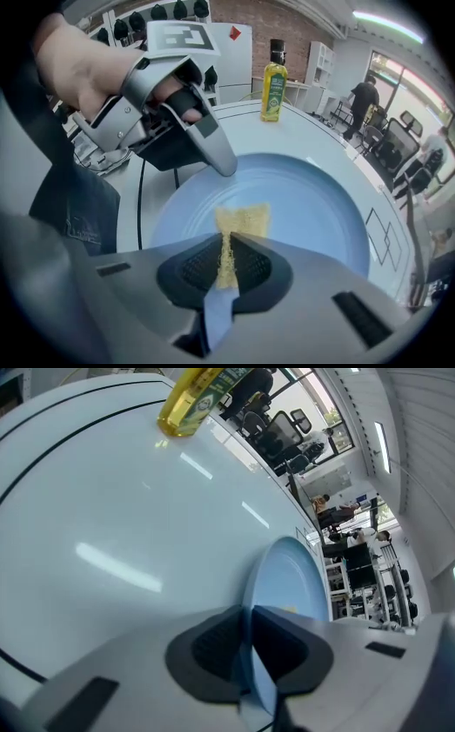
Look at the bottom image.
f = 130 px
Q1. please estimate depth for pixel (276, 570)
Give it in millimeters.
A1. 168 millimeters

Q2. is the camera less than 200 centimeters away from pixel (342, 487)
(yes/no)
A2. No

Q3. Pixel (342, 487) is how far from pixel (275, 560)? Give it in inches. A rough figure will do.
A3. 209 inches

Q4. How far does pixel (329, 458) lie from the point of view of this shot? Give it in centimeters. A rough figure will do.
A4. 301 centimeters

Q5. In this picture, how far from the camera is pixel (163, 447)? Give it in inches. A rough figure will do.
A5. 5 inches

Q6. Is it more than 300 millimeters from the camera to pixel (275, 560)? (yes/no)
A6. No

